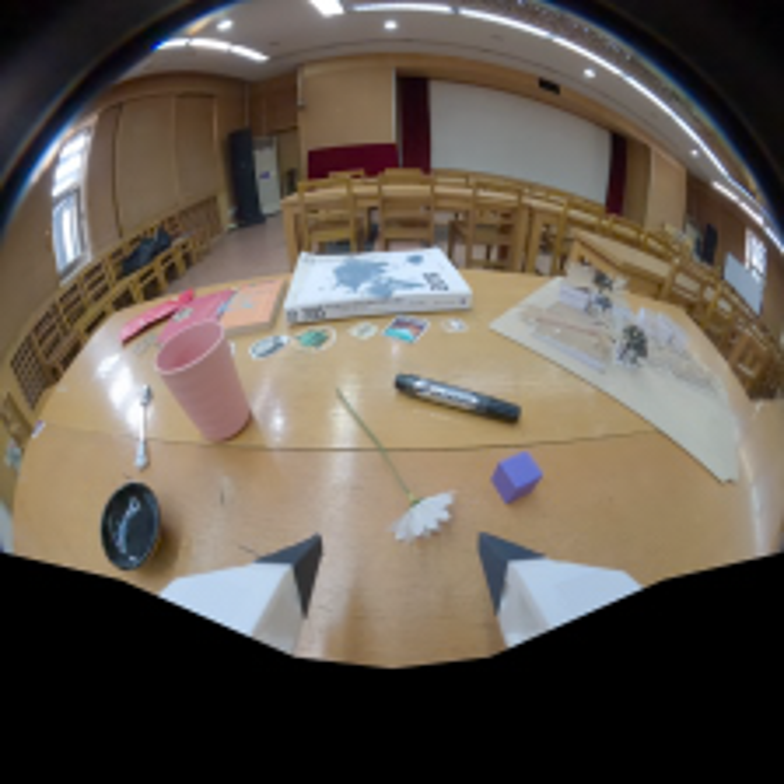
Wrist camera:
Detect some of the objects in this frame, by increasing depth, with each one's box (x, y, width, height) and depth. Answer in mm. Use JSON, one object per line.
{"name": "white flower", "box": [392, 490, 63, 52], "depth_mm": 208}
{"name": "pink cup", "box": [158, 322, 94, 119], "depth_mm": 216}
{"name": "purple cube", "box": [494, 452, 48, 52], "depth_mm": 222}
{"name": "black marker", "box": [396, 374, 126, 50], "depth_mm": 315}
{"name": "small sticker", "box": [248, 336, 42, 24], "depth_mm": 404}
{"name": "small sticker", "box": [294, 326, 42, 28], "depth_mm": 411}
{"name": "small sticker", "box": [350, 322, 28, 18], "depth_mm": 421}
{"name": "small sticker", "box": [385, 315, 45, 28], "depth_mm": 427}
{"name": "orange booklet", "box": [220, 280, 67, 56], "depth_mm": 464}
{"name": "white book", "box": [284, 248, 188, 74], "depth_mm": 470}
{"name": "red packet", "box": [119, 290, 73, 53], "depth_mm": 500}
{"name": "wooden chair", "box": [378, 168, 56, 80], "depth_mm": 1852}
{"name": "wooden chair", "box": [298, 178, 66, 74], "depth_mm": 1894}
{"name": "wooden chair", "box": [448, 182, 77, 88], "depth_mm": 2050}

